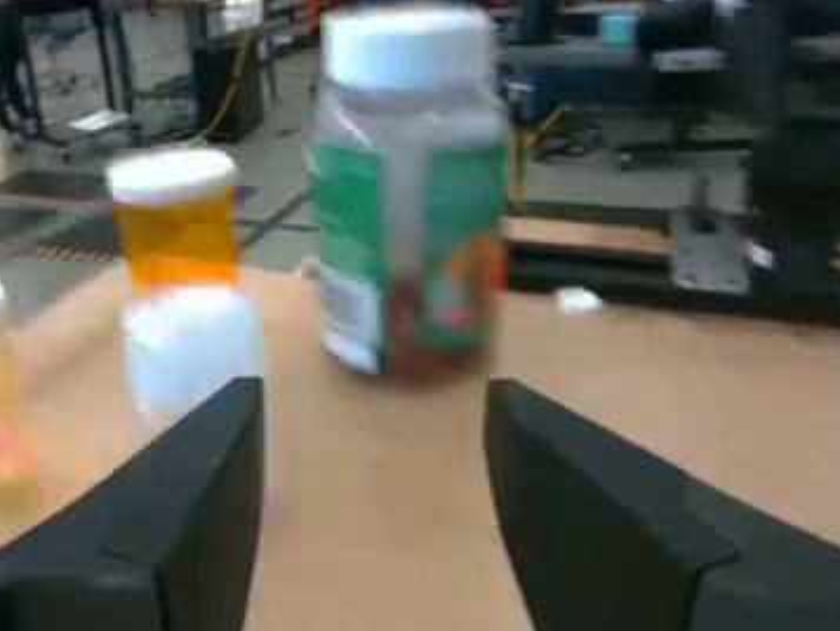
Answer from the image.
Suppose the image is cut in two down the middle and only the left piece is saved. Is the orange bottle located at (x=177, y=217) in the saved piece? Return JSON.
Answer: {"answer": "yes"}
Scanning the image column by column from right to left, which do you reach first, the small white bottle located at (x=189, y=347) or the green-labelled jar? Return JSON.
Answer: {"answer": "the green-labelled jar"}
If a depth map placed the small white bottle located at (x=189, y=347) at the distance where the orange bottle located at (x=177, y=217) really is, would the mapped distance for the small white bottle located at (x=189, y=347) be too high or too low? Return JSON.
Answer: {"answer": "too high"}
Would a gripper starting at the left edge of the image have more or less risk of hitting the small white bottle located at (x=189, y=347) than one at the right edge? Return JSON.
Answer: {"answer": "more"}
In a mirror-image copy of the picture, is the green-labelled jar farther right than the orange bottle located at (x=177, y=217)? Return JSON.
Answer: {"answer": "no"}
If they were matching objects, which would take up fewer pixels in this wrist-camera shot, the orange bottle located at (x=177, y=217) or the small white bottle located at (x=189, y=347)? Return JSON.
Answer: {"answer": "the orange bottle"}
